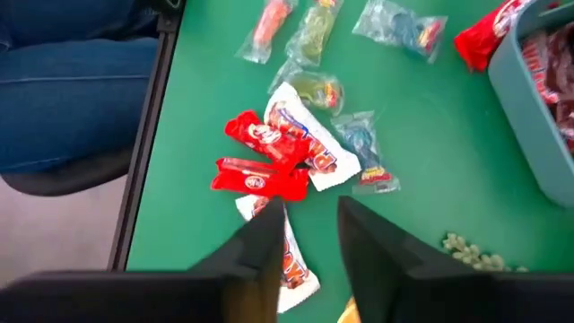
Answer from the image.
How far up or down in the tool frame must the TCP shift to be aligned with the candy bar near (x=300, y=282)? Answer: 0.125 meters down
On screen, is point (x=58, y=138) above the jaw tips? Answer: yes
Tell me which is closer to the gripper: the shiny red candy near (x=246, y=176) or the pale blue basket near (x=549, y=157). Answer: the shiny red candy
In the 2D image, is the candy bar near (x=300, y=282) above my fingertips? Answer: no
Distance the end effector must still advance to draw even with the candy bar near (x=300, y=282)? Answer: approx. 0.096 meters
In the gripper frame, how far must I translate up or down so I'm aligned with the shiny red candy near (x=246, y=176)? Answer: 0.048 meters down
